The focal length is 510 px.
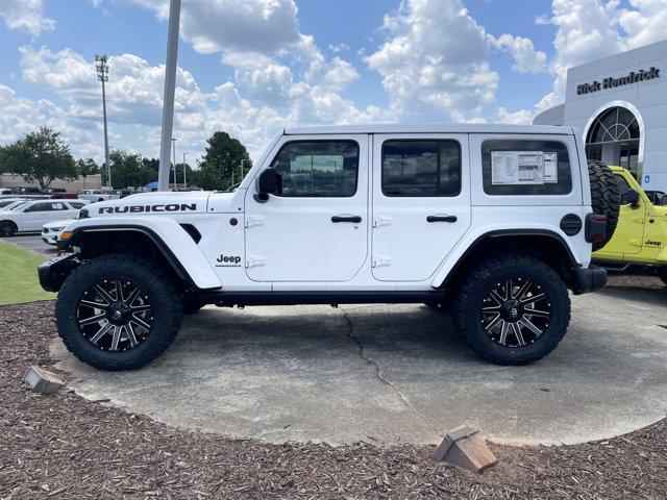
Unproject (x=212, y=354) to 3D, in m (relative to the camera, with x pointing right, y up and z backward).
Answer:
(-1.14, -0.98, -4.79)

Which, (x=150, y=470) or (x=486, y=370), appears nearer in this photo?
(x=150, y=470)

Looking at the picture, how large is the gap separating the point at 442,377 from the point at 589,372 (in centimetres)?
133

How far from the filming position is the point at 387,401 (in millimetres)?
3723

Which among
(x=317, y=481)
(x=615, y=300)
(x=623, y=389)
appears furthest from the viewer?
(x=615, y=300)

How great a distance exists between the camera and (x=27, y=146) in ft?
166

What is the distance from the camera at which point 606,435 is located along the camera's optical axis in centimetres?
325

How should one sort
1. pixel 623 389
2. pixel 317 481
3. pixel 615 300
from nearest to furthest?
1. pixel 317 481
2. pixel 623 389
3. pixel 615 300

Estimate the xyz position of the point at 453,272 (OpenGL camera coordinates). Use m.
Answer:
(1.02, -0.19, -4.32)

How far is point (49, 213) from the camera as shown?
20.5m

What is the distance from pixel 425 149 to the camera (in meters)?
4.42

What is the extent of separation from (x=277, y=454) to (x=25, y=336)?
3.56 m

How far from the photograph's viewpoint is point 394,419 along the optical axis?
3.43 metres

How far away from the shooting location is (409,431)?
10.7 ft

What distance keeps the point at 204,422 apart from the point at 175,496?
2.77 ft

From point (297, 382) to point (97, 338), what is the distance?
1.74 m

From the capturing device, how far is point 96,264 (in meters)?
4.25

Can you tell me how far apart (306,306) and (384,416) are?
3219 millimetres

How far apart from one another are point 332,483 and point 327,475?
0.08 metres

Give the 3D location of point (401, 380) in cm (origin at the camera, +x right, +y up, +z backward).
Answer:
(56, -107, -416)

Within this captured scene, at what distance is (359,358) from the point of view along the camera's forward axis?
469 centimetres

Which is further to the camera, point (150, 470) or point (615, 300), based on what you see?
point (615, 300)

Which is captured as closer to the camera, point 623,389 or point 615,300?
point 623,389
